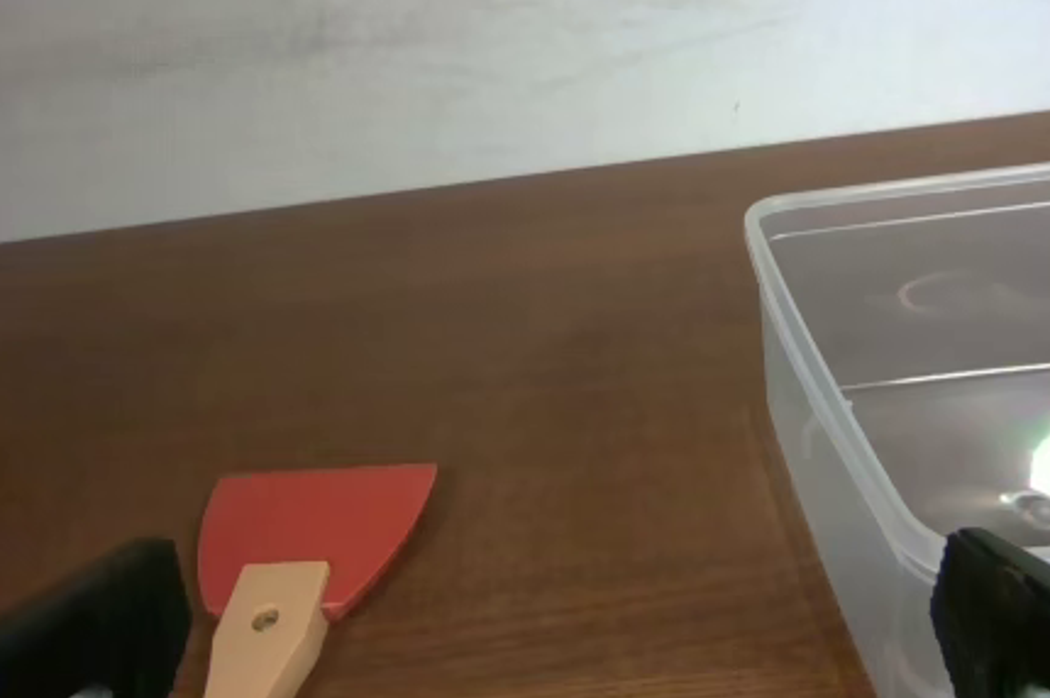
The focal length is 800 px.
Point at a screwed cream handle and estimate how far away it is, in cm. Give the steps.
Location: (274, 623)
Opposite edges: (213, 637), (316, 657)
Apparent size = sqrt((316 - 213)**2 + (657 - 637)**2) = 105 px
Physical size ~ 3.6 cm
Depth = focal length * physical size / apparent size = 800 * 3.6 / 105 = 27.4 cm
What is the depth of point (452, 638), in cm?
28.1
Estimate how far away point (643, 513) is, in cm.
31.8
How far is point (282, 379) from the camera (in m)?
0.43
